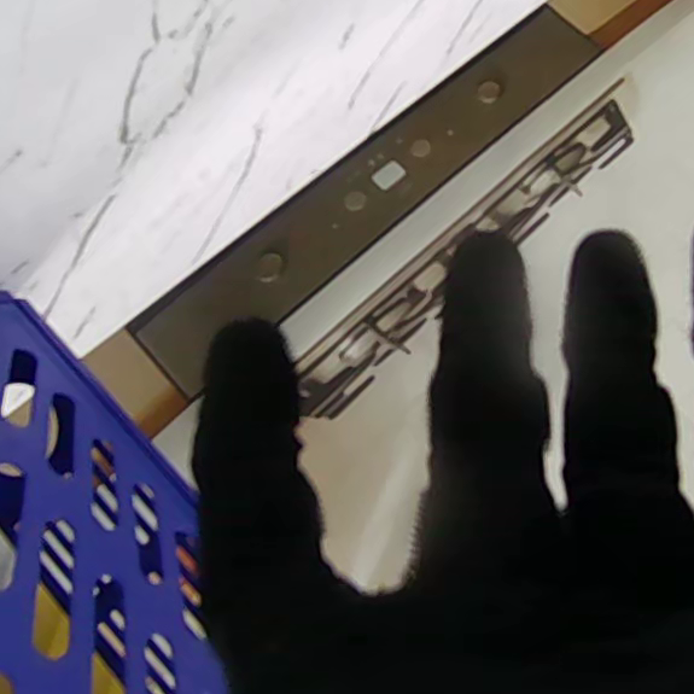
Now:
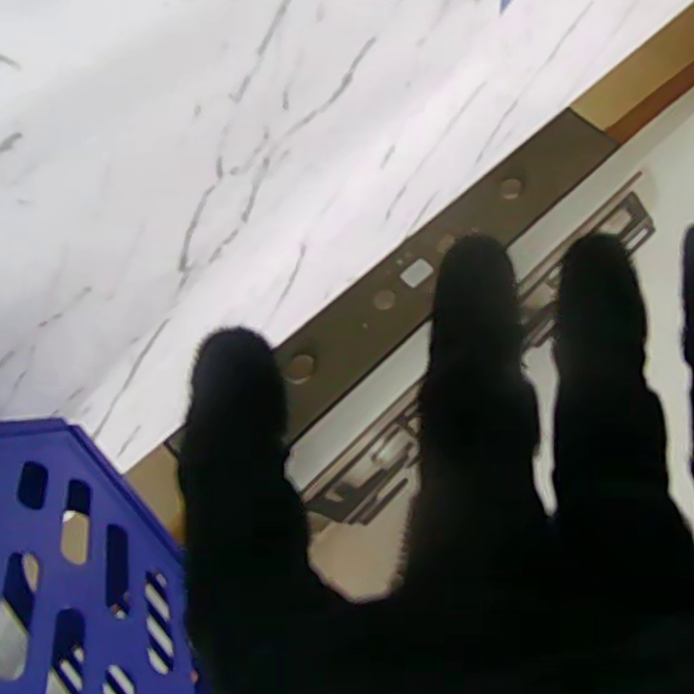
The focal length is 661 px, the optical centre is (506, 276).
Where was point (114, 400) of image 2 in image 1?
[63, 277]
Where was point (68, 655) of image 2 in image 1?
[6, 505]
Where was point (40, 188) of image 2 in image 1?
out of view
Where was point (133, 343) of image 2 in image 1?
[78, 218]
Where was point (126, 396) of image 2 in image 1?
[76, 275]
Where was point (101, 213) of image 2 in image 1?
[26, 67]
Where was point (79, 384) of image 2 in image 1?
[22, 257]
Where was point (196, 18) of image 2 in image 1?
out of view
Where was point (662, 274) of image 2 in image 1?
[634, 183]
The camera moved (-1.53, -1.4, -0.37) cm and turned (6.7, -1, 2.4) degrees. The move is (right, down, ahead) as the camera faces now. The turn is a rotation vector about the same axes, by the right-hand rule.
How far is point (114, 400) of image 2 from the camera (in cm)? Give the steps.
In image 1: (63, 277)
Lens distortion: small
Corrected for the turn = (63, 277) rotated by (-6.7, 1, -2.4) degrees = (78, 373)
Parallax in x = 78 - 114 = -36 px
Pixels from centre = 78 - 506 = -428 px
Depth = (focal length · move right - pixels from centre · move ahead) / parallax = (661 · (-1.53) - (-428) · (-0.37)) / (-36) = (-1011.33 - 158.36) / (-36) = -1169.69 / (-36) = 32.5 cm
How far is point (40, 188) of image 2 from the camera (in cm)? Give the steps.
In image 1: out of view, so can't triangulate
Depth ≈ 19.1 cm
